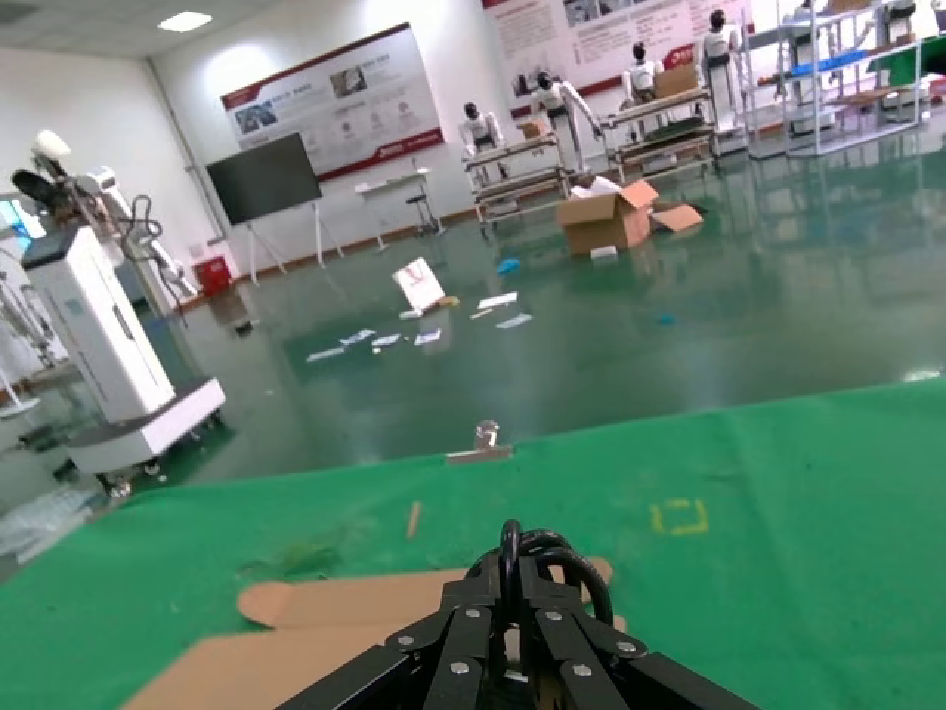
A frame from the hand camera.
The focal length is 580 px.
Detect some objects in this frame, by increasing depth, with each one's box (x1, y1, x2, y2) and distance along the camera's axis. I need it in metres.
- open cardboard box: [124, 569, 466, 710]; 0.447 m
- brown cardboard piece: [238, 558, 613, 630]; 0.450 m
- white robot: [13, 132, 225, 496]; 2.711 m
- brown cardboard piece: [556, 180, 659, 256]; 3.996 m
- brown cardboard piece: [652, 204, 704, 234]; 4.347 m
- white robot: [696, 9, 748, 133]; 6.084 m
- brown cardboard piece: [655, 64, 698, 99]; 6.161 m
- white robot: [622, 41, 664, 141]; 6.308 m
- white robot: [531, 71, 602, 172]; 6.520 m
- white robot: [460, 102, 510, 186]; 6.888 m
- white wall poster: [222, 24, 443, 180]; 7.068 m
- small white table: [355, 167, 442, 253]; 7.289 m
- black monitor: [207, 133, 322, 226]; 7.390 m
- red box: [194, 257, 232, 296]; 7.760 m

